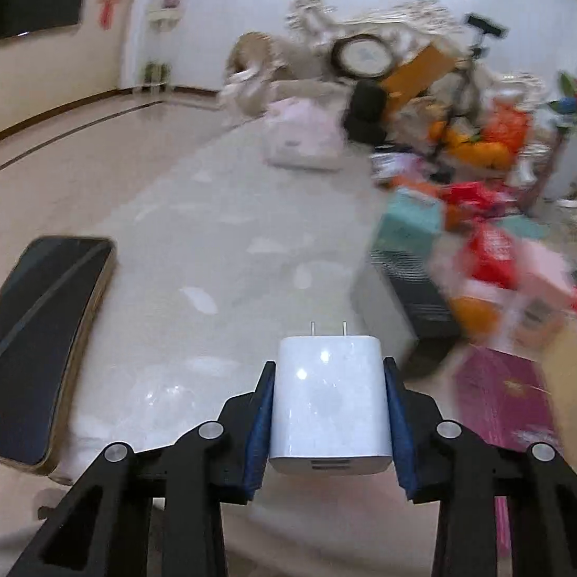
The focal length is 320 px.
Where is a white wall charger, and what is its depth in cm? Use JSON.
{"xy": [330, 423], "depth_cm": 8.9}
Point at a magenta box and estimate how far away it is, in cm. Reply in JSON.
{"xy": [502, 396], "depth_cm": 14.9}
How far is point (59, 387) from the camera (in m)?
0.103
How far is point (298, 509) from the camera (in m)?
0.112
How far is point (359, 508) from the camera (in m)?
0.118
